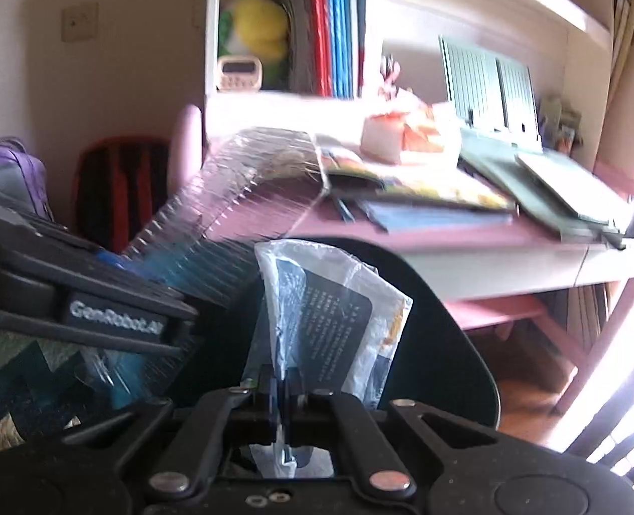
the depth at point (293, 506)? 5.0 centimeters
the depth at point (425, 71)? 79.2 centimeters
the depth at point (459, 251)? 38.6 centimeters
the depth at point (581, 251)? 46.8 centimeters
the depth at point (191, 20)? 64.6 centimeters
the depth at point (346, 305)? 13.8 centimeters
